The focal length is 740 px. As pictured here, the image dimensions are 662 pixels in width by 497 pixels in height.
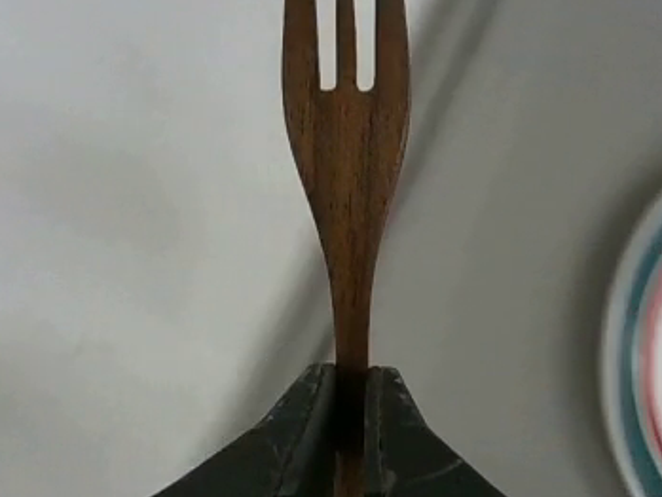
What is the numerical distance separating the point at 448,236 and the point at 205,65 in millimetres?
112

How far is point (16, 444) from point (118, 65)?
0.465 feet

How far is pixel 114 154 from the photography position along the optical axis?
0.923ft

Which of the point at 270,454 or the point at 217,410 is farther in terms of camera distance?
the point at 217,410

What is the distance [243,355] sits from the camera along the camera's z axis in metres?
0.278

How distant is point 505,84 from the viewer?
0.291 m

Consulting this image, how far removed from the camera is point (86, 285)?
10.84 inches

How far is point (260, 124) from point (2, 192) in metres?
0.095

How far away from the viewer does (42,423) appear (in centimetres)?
26.9

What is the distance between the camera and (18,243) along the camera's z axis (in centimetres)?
27.5

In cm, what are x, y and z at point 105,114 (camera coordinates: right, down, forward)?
(-8.2, -4.8, 28.3)

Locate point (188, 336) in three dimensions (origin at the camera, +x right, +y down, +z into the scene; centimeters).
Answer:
(-5.2, 3.3, 27.7)

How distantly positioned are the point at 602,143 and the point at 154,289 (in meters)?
0.184

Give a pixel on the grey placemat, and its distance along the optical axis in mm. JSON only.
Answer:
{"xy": [541, 207], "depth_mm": 289}

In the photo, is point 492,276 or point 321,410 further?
point 492,276

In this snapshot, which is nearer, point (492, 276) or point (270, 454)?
point (270, 454)

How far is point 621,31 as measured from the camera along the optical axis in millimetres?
298

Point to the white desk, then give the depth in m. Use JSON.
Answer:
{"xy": [10, 171], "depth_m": 0.278}

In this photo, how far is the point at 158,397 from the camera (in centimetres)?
27.3
